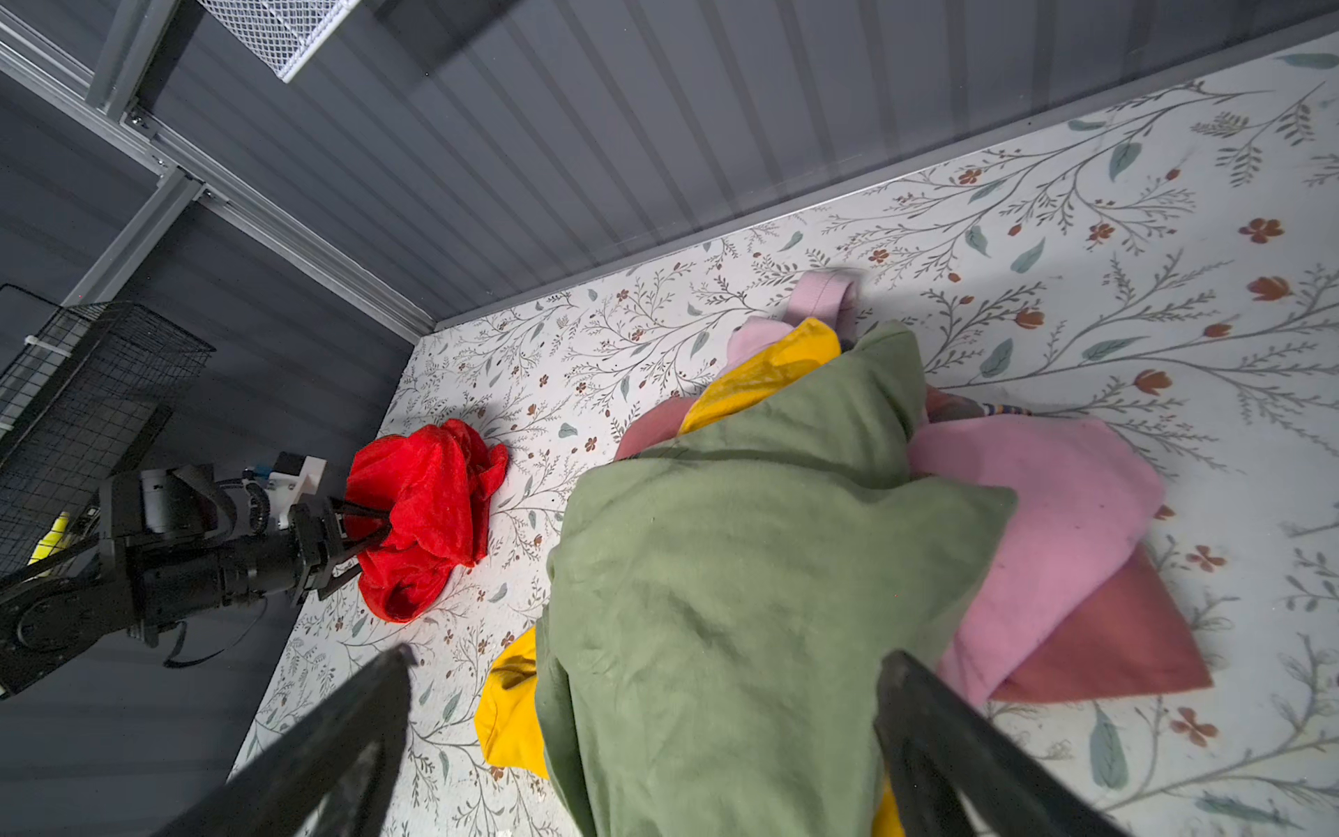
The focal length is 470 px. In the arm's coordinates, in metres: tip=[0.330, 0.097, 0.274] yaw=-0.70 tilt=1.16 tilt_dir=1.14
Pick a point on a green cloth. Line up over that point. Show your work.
Green cloth: at (760, 556)
Spot straight below the gripper: (812, 714)
Error right in the picture ~ -0.009 m
Error up in the picture ~ 0.059 m
Picture right, in the arm's axes = (cos(yaw), sin(yaw)) = (cos(-0.70), sin(-0.70)) = (0.765, -0.644)
Picture up, in the arm's axes = (-sin(yaw), cos(yaw)) = (0.644, 0.765)
Move = error right * picture right + error up * picture up = -0.009 * (0.765, -0.644) + 0.059 * (0.644, 0.765) = (0.031, 0.051) m
Goal = tip + move = (0.330, 0.097) + (0.031, 0.051) = (0.361, 0.148) m
Length of the move = sqrt(0.031**2 + 0.051**2) = 0.060 m
Lined up already (within 0.02 m)? 0.060 >= 0.02, so no
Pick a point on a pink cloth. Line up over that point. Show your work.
Pink cloth: at (1090, 492)
Spot straight below the gripper: (812, 714)
Error right in the picture ~ 0.136 m
Error up in the picture ~ 0.087 m
Picture right, in the arm's axes = (cos(yaw), sin(yaw)) = (cos(-0.70), sin(-0.70)) = (0.765, -0.644)
Picture up, in the arm's axes = (-sin(yaw), cos(yaw)) = (0.644, 0.765)
Move = error right * picture right + error up * picture up = 0.136 * (0.765, -0.644) + 0.087 * (0.644, 0.765) = (0.160, -0.021) m
Goal = tip + move = (0.330, 0.097) + (0.160, -0.021) = (0.490, 0.076) m
Length of the move = sqrt(0.160**2 + (-0.021)**2) = 0.161 m
Lined up already (within 0.02 m)? 0.161 >= 0.02, so no
